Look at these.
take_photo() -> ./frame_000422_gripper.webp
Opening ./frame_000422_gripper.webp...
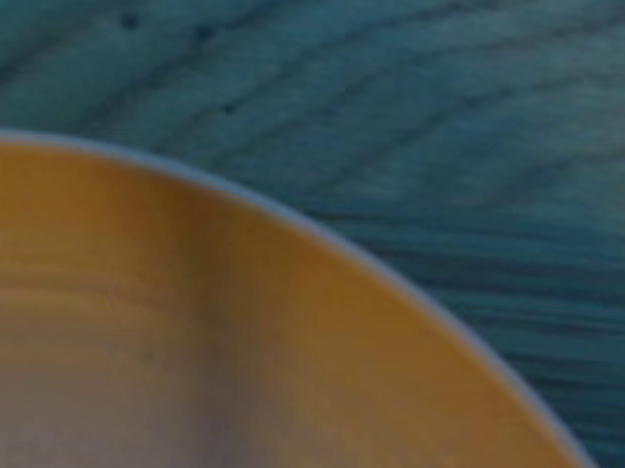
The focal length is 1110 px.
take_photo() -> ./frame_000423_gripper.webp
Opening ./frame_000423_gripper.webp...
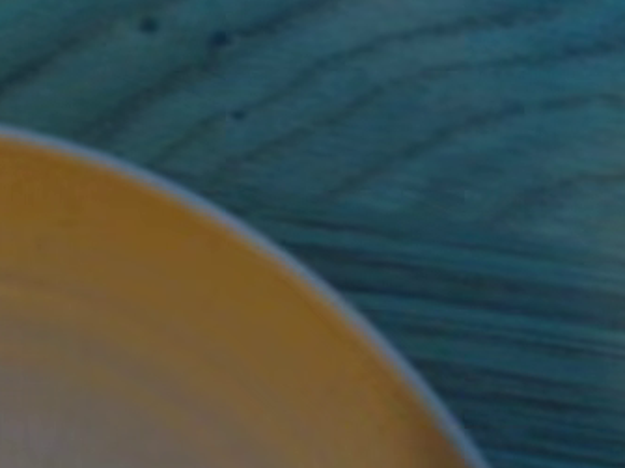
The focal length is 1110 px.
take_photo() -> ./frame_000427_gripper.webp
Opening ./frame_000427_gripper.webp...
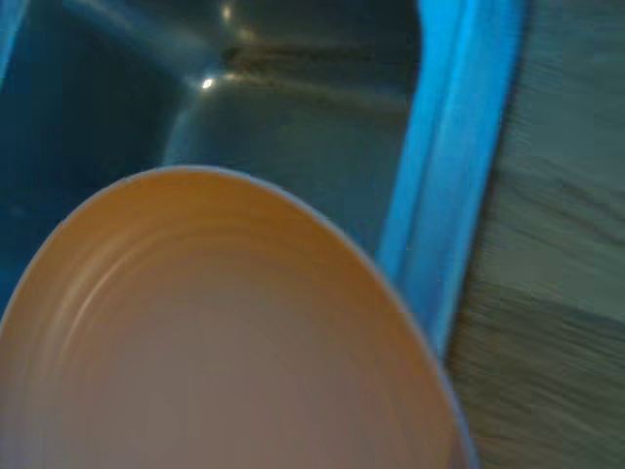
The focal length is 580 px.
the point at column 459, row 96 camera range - 27.3 centimeters
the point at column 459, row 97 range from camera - 27.3 centimeters
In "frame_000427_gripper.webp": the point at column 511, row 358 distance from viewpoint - 25.0 centimeters
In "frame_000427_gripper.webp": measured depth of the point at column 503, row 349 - 25.3 centimeters
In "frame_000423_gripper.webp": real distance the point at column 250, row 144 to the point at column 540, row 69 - 3.8 centimeters
